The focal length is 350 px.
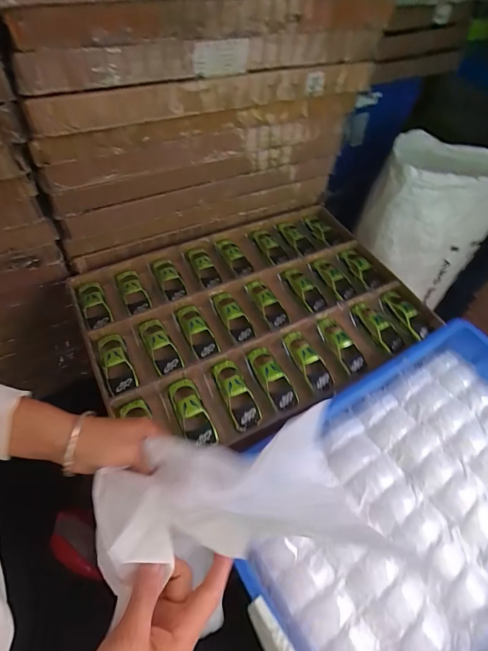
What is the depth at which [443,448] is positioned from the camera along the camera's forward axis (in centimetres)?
54.7

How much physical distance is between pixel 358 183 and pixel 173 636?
4.818ft

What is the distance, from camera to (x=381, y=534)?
466 mm

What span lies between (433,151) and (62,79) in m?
0.851

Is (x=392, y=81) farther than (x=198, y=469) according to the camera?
Yes

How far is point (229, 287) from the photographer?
2.376ft

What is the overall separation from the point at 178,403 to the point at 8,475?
1.133 feet

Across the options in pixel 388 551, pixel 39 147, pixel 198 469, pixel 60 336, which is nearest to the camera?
pixel 198 469

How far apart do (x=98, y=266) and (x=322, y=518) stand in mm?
633

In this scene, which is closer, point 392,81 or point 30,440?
point 30,440

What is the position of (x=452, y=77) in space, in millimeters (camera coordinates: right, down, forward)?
(671, -797, 1129)

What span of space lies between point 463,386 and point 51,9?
2.910ft

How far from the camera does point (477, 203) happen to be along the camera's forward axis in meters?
0.848

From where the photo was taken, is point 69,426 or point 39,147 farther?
point 39,147

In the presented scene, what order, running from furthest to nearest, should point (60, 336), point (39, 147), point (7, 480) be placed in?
point (60, 336), point (7, 480), point (39, 147)

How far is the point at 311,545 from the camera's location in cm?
45.2

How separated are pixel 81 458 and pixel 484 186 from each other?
37.86 inches

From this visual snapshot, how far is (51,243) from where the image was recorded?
675 millimetres

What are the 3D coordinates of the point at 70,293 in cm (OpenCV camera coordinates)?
(-35.4, -6.6, 71.8)

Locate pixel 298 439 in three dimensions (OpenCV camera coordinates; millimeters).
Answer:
(65, 137, 423)

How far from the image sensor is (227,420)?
0.592 meters

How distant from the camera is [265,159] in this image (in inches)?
30.15

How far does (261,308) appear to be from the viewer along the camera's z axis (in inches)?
28.43
